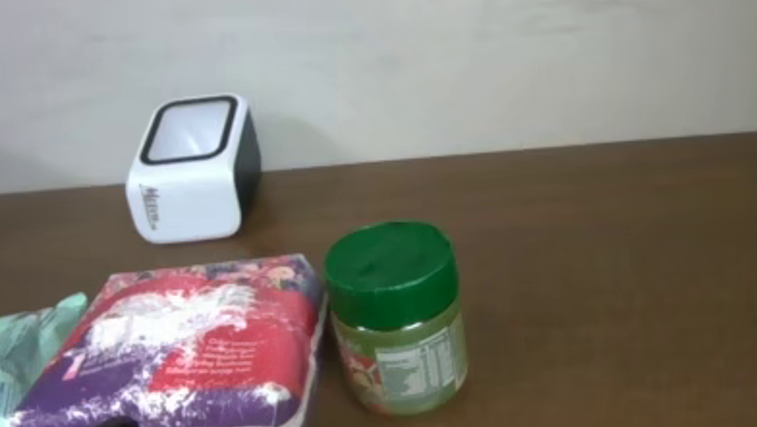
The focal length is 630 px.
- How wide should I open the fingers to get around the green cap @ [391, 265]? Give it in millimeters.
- Approx. 61 mm
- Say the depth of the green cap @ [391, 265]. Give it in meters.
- Approx. 0.307 m
